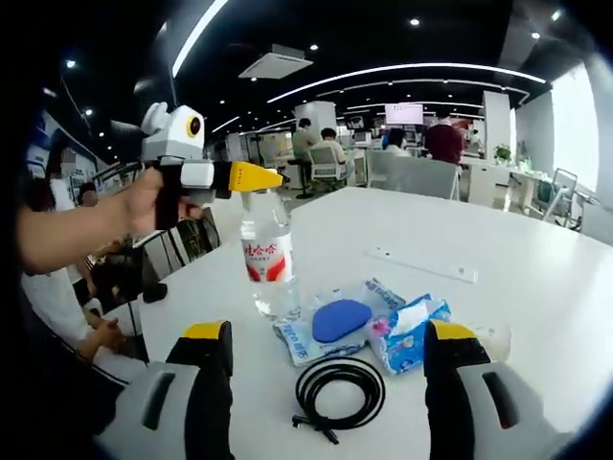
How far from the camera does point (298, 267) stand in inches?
20.56

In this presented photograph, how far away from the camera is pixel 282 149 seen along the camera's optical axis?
509.7 cm

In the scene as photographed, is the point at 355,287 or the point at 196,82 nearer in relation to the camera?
the point at 355,287

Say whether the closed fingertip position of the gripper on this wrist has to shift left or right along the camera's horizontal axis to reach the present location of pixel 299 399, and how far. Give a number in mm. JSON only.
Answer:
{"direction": "left", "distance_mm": 42}

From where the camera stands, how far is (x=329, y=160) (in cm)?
300.4

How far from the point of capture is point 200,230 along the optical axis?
78.71 inches

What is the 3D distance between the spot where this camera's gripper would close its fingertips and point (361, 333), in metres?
0.221

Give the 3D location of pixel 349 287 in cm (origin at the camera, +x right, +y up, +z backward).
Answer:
(5.4, -10.9, -41.3)

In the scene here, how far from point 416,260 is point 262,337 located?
402 millimetres

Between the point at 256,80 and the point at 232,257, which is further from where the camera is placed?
the point at 256,80

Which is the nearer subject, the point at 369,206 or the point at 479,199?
the point at 369,206

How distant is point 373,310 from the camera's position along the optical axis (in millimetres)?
345

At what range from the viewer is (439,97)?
4015 millimetres

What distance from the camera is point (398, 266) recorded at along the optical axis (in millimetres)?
470

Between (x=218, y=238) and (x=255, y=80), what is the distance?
12.481ft

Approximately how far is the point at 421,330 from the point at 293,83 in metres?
5.526

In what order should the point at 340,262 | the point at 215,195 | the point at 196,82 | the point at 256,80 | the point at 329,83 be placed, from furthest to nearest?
the point at 329,83, the point at 256,80, the point at 196,82, the point at 340,262, the point at 215,195

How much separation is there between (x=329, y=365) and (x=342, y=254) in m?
0.334

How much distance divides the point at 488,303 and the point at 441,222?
407mm

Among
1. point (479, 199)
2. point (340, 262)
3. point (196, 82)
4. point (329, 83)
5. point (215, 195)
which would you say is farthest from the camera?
point (329, 83)

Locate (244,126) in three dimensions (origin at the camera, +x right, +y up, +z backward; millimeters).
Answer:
(-2470, 3394, -5439)

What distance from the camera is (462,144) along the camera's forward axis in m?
2.005

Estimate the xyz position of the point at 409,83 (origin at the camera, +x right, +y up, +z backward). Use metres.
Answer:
(2.244, 3.921, -3.868)

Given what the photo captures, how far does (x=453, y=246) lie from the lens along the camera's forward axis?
0.506 m

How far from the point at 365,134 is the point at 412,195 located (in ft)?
10.167

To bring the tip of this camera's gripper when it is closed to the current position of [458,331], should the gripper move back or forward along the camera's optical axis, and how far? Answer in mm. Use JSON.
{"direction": "back", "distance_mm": 50}

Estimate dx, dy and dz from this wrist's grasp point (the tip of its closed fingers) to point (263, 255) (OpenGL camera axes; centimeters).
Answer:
(-6.9, 3.5, -6.5)
